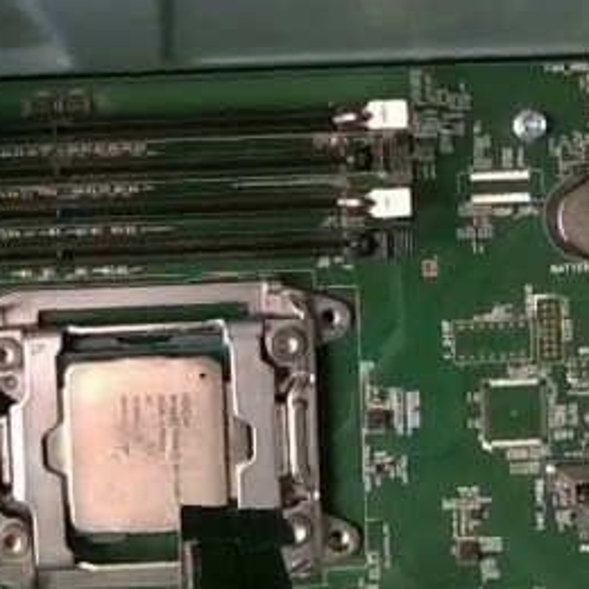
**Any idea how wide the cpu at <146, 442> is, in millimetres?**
41 millimetres.

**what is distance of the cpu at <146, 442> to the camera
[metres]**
0.217 metres.

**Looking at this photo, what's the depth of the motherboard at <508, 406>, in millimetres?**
225 millimetres.

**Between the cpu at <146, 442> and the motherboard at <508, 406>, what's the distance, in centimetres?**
9.2 centimetres.

